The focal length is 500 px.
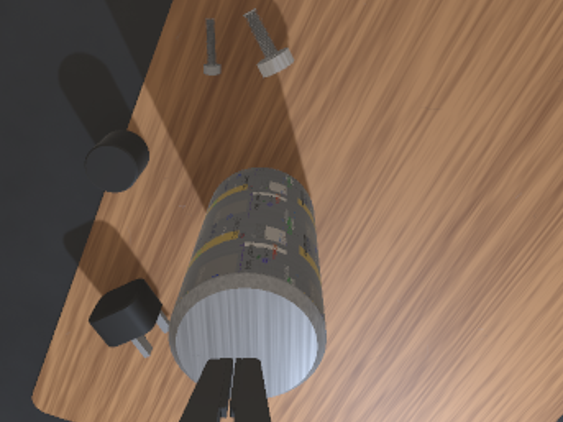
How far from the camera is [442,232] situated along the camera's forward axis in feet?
1.051

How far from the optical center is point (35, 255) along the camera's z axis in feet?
1.093

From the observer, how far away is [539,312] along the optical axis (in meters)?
0.348

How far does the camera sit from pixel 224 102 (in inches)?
11.20

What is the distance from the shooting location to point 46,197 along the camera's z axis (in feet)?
1.031

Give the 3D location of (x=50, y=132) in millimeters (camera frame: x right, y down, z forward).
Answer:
(-137, -47, 295)

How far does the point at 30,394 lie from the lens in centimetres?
38.8

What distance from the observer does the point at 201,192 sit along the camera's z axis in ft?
1.018

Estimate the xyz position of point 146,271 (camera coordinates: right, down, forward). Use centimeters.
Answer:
(-9.0, 4.0, 33.7)

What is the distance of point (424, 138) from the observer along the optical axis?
11.51 inches
